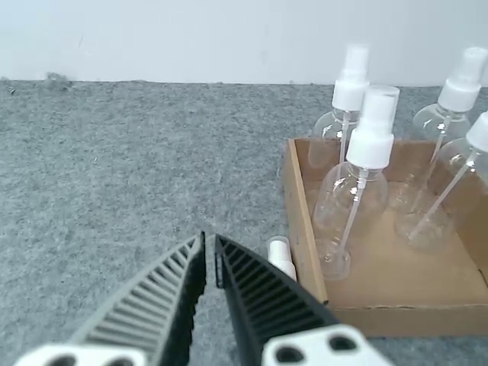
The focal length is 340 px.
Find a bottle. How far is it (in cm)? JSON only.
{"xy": [353, 194], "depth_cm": 22.1}
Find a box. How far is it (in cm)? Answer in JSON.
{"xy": [400, 291], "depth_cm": 28.8}
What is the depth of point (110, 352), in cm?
7.1
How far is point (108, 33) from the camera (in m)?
0.461
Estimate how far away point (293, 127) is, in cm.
44.5
